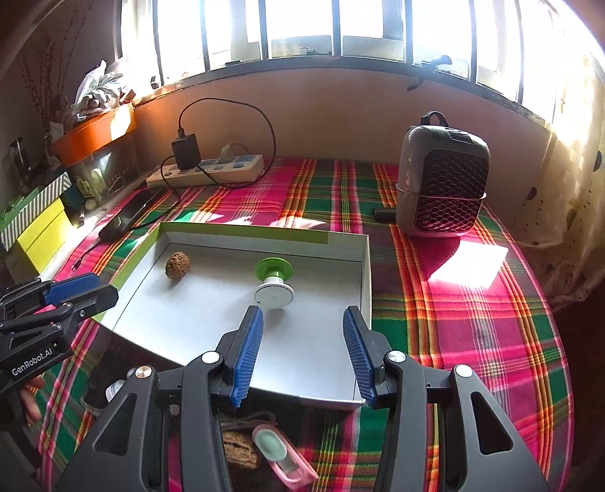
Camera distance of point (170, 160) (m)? 0.507m
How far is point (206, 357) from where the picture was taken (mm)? 75mm
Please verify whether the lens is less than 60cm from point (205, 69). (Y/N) Y
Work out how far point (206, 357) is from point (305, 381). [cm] 9.9cm
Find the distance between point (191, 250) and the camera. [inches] 10.1in
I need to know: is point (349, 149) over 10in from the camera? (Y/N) Y
